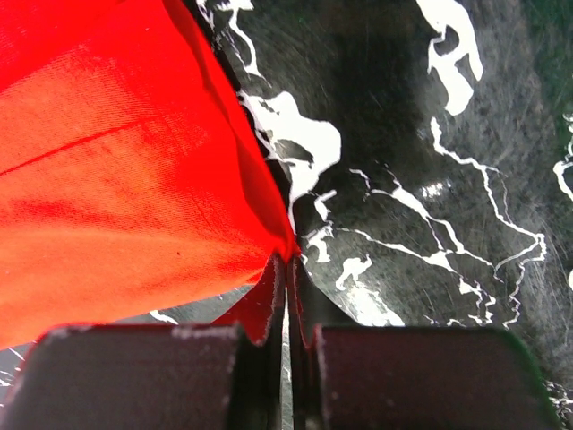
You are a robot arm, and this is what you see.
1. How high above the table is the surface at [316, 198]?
around 0.0 inches
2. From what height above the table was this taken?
around 4.5 inches
